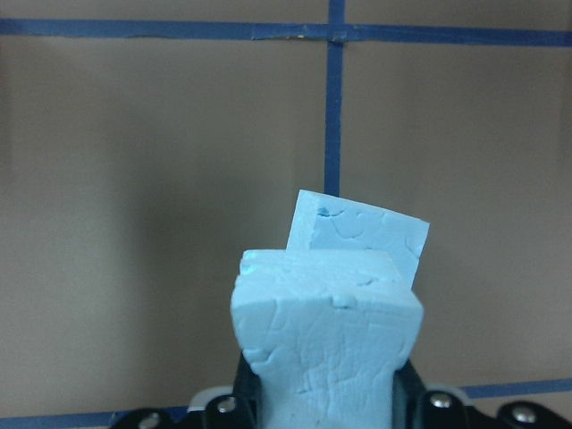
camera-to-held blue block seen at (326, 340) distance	132mm
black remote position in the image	No black remote in view
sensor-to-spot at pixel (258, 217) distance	261mm
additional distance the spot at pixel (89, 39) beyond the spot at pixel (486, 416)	135mm
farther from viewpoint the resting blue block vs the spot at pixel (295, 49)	The spot at pixel (295, 49)
